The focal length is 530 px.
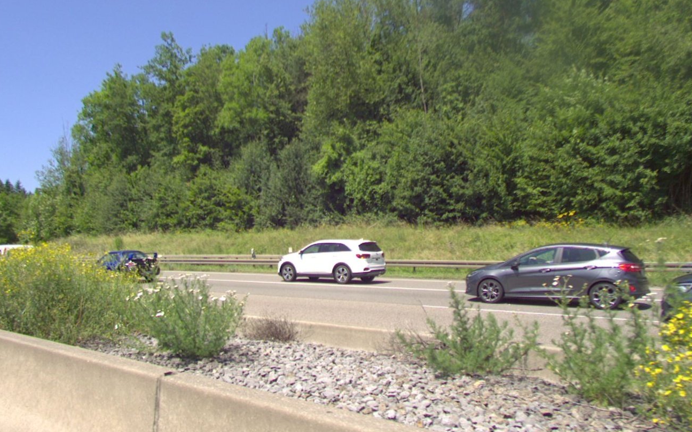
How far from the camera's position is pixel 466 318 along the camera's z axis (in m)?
10.8

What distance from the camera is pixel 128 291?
5046 millimetres

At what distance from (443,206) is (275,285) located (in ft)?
42.7

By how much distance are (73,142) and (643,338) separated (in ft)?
239

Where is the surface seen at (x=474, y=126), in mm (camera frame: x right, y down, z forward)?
(7044, -4840, 30766)

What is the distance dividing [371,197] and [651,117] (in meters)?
15.1

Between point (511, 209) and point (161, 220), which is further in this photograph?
point (161, 220)

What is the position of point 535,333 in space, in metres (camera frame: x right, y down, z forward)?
(3.04, 1.86, 8.93)

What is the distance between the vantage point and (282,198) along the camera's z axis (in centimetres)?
3745

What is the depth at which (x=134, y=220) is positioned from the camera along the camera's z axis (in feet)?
157

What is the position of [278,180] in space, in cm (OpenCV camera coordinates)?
(-495, -253, 3891)

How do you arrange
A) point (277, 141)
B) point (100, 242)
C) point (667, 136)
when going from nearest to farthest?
point (667, 136) → point (277, 141) → point (100, 242)

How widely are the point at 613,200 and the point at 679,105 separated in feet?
15.4

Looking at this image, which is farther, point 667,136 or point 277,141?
point 277,141

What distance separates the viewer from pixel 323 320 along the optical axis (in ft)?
34.6

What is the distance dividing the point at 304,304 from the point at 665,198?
746 inches

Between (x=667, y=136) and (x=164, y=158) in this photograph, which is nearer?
(x=667, y=136)

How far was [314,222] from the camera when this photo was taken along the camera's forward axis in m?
38.2

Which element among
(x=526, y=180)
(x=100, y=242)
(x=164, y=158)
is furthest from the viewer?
(x=164, y=158)

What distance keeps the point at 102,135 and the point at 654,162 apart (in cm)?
5933

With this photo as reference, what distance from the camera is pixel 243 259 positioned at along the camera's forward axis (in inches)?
1190

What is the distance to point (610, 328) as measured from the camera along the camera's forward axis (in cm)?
948

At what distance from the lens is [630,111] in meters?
25.6
